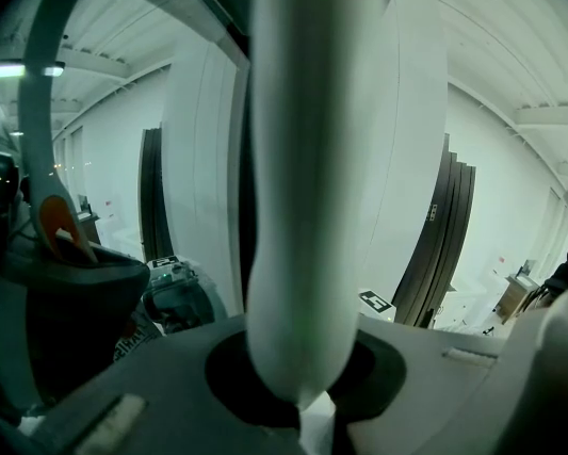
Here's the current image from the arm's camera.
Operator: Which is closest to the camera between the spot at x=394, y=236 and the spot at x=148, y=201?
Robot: The spot at x=394, y=236
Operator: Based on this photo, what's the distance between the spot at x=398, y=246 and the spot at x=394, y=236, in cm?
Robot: Around 3.4 cm
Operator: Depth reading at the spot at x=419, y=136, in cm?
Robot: Around 25.7 cm
